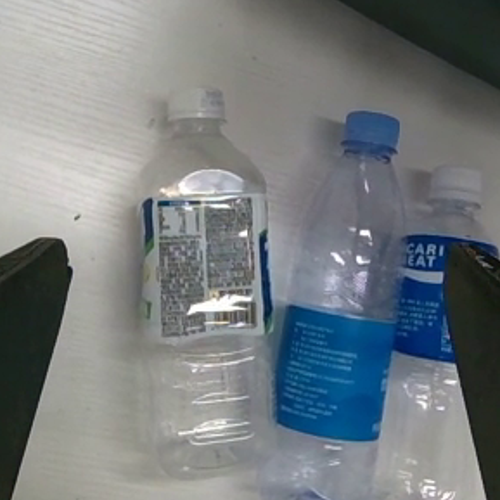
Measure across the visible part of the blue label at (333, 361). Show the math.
True size: about 6.1 cm
Edge pixels: (322, 436), (340, 318)
Apparent size = sqrt((340 - 322)^2 + (436 - 318)^2) = 119 px
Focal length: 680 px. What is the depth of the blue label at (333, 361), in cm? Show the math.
Depth = focal length * true size / apparent size = 680 * 6.1 / 119 = 34.9 cm
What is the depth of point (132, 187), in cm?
38.7
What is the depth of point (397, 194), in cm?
39.7
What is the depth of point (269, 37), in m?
0.418
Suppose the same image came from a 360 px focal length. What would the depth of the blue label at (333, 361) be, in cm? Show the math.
Depth = focal length * true size / apparent size = 360 * 6.1 / 119 = 18.5 cm
